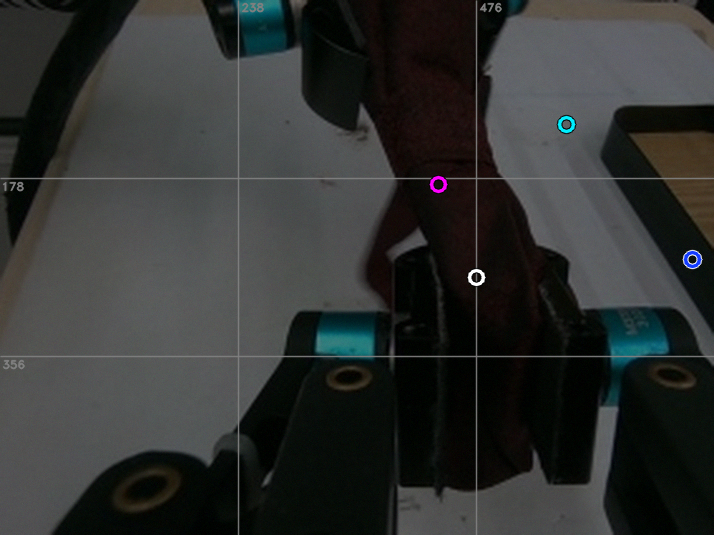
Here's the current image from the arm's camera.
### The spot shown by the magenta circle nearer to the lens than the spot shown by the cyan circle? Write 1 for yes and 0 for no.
1

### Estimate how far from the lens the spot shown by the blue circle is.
around 265 mm

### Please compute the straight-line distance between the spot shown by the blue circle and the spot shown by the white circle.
around 238 mm

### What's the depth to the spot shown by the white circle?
around 84 mm

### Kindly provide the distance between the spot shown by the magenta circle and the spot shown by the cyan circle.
around 331 mm

